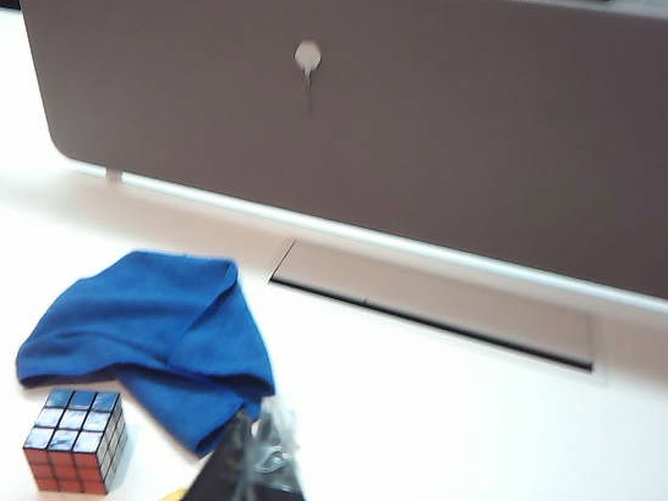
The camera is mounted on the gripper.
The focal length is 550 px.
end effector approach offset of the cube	8.1 inches
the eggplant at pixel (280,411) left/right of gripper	eggplant not visible
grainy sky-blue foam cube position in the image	not in view
